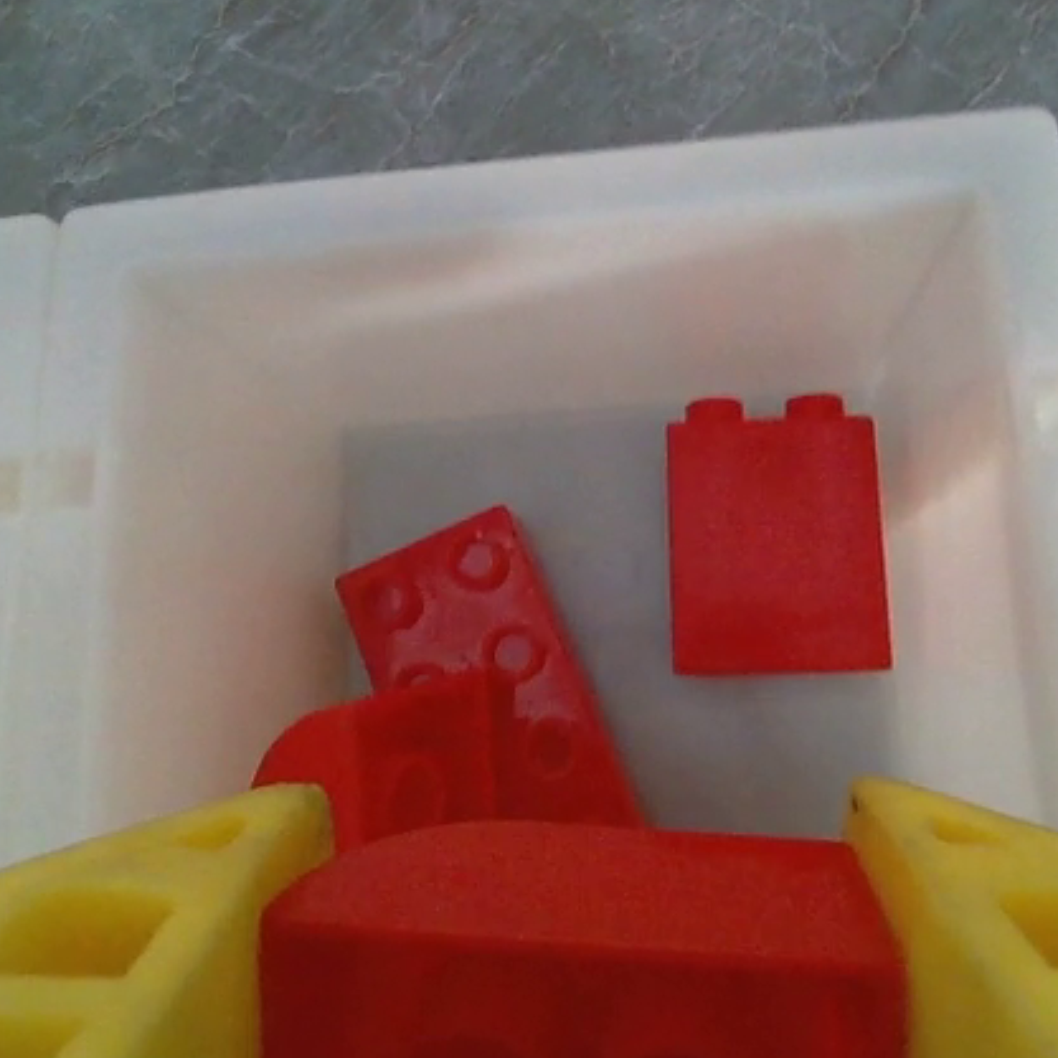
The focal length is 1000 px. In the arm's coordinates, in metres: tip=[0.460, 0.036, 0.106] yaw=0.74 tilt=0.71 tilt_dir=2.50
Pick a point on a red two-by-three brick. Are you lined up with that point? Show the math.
Red two-by-three brick: at (457, 605)
Where the gripper would land, going straight down: (587, 831)
Gap right in the picture ≈ -0.032 m
Gap up in the picture ≈ 0.028 m
Picture right, in the arm's axes = (cos(yaw), sin(yaw)) = (cos(0.74), sin(0.74)) = (0.738, 0.674)
Picture up, in the arm's axes = (-sin(yaw), cos(yaw)) = (-0.674, 0.738)
Move = gap right × picture right + gap up × picture up = -0.032 × (0.738, 0.674) + 0.028 × (-0.674, 0.738) = (-0.042, -0.001) m
New position = tip + move = (0.460, 0.036) + (-0.042, -0.001) = (0.418, 0.035) m
Length of the move = √((-0.042)² + (-0.001)²) = 0.042 m
Lined up (within 0.02 m)? 0.042 ≥ 0.02, so no
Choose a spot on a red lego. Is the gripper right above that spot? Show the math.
Red lego: at (780, 587)
Where the gripper would land, going straight down: (587, 831)
Gap right in the picture ≈ 0.021 m
Gap up in the picture ≈ 0.029 m
Picture right, in the arm's axes = (cos(yaw), sin(yaw)) = (cos(0.74), sin(0.74)) = (0.738, 0.674)
Picture up, in the arm's axes = (-sin(yaw), cos(yaw)) = (-0.674, 0.738)
Move = gap right × picture right + gap up × picture up = 0.021 × (0.738, 0.674) + 0.029 × (-0.674, 0.738) = (-0.004, 0.036) m
New position = tip + move = (0.460, 0.036) + (-0.004, 0.036) = (0.456, 0.072) m
Length of the move = √((-0.004)² + 0.036²) = 0.036 m
Lined up (within 0.02 m)? 0.036 ≥ 0.02, so no
